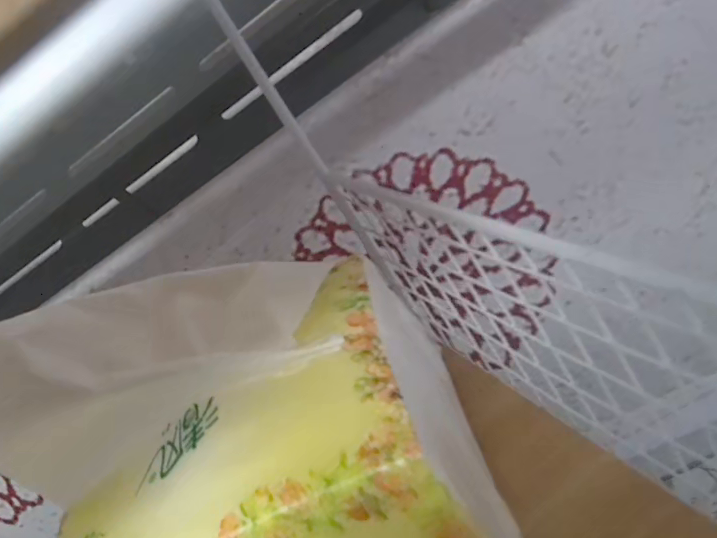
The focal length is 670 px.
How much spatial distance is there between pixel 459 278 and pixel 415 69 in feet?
0.448

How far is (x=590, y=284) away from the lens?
0.507 meters

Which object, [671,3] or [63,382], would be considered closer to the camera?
[63,382]

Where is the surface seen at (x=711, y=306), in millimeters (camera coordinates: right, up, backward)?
(208, -22, -523)

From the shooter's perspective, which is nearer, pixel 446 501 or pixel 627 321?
pixel 446 501

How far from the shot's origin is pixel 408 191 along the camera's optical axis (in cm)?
46.2

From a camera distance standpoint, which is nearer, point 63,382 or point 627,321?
point 63,382

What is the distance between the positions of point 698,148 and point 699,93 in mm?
31

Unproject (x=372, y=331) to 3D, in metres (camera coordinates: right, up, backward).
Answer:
(0.001, -0.015, -0.188)

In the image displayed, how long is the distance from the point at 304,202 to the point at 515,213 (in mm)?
132

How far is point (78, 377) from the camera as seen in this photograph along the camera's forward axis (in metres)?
0.200

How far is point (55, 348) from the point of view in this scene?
203 mm

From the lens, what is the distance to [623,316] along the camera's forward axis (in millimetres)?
519

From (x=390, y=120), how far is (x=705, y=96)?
174mm

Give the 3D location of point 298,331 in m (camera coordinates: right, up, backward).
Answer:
(-0.019, -0.017, -0.206)

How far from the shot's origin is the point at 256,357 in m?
0.202

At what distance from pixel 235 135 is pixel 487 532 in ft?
0.667

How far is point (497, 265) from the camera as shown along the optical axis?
1.603 ft

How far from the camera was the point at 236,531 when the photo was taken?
0.153 m

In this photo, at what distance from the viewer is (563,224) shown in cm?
48.9

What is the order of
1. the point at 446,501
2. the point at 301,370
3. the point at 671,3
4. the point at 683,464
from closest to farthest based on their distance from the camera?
the point at 446,501
the point at 301,370
the point at 671,3
the point at 683,464

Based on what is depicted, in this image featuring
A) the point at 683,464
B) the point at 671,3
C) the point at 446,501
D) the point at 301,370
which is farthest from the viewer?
the point at 683,464

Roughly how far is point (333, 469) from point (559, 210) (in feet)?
1.179
